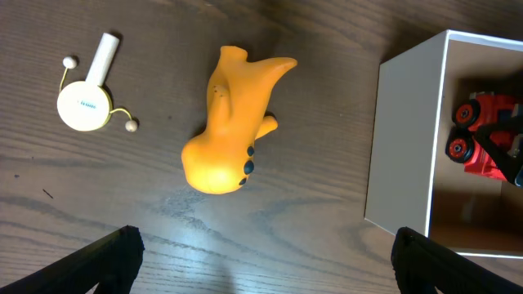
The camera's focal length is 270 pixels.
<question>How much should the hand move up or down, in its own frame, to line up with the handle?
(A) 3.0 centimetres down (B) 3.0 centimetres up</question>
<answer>(B) 3.0 centimetres up</answer>
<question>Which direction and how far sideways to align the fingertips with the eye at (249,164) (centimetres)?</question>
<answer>1.2 centimetres left</answer>
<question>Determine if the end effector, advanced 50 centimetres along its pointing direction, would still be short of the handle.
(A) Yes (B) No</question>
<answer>(B) No</answer>
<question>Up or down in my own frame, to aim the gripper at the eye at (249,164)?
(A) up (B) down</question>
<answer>(B) down</answer>
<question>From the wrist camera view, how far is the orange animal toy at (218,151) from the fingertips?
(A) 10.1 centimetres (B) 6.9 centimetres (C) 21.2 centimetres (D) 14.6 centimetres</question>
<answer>(D) 14.6 centimetres</answer>
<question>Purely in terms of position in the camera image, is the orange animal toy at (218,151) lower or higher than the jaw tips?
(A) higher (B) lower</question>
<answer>(A) higher</answer>
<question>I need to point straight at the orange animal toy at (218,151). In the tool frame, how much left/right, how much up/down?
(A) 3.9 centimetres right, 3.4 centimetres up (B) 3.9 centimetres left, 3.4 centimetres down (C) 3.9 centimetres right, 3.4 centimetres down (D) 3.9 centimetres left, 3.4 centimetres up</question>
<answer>(B) 3.9 centimetres left, 3.4 centimetres down</answer>
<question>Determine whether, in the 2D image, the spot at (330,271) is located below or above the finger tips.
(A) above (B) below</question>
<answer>(B) below</answer>
